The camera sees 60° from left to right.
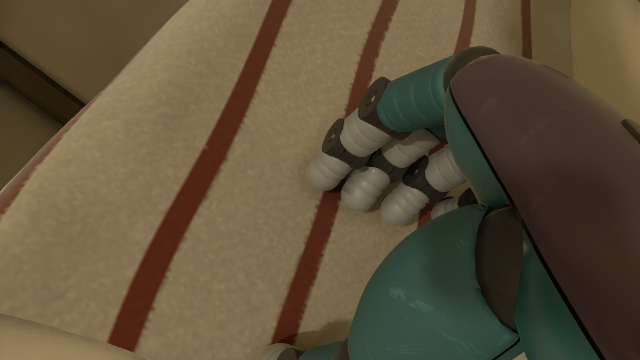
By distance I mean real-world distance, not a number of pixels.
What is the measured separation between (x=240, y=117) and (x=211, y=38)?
32 mm

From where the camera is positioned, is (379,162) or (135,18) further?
(135,18)

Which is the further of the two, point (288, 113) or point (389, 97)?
point (288, 113)

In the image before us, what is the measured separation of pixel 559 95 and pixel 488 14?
251mm

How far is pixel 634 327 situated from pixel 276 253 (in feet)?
0.473

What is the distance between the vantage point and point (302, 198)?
0.218 meters

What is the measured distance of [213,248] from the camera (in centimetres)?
19.1

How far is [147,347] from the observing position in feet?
0.551

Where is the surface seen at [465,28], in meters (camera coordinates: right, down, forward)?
(0.083, -0.087, 0.320)

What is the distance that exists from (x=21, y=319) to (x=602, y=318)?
14.5cm

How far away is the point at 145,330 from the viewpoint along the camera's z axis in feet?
0.556

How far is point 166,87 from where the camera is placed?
19.7 centimetres

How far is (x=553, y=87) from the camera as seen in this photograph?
112 mm

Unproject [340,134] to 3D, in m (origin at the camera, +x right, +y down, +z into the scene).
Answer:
(0.007, -0.016, 0.195)

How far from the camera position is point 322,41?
0.831 ft

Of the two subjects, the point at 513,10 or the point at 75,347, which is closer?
the point at 75,347

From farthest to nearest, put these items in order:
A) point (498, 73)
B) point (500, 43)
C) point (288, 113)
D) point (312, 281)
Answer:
point (500, 43) → point (288, 113) → point (312, 281) → point (498, 73)

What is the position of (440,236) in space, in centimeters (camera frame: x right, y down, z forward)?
(2.2, 1.0, 10.1)

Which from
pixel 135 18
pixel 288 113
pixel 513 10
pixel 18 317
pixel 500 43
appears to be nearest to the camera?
pixel 18 317

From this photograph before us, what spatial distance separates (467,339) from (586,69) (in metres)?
0.345

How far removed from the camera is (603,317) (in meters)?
0.074

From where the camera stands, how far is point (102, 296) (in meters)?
0.166

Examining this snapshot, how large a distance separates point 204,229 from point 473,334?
0.380 ft
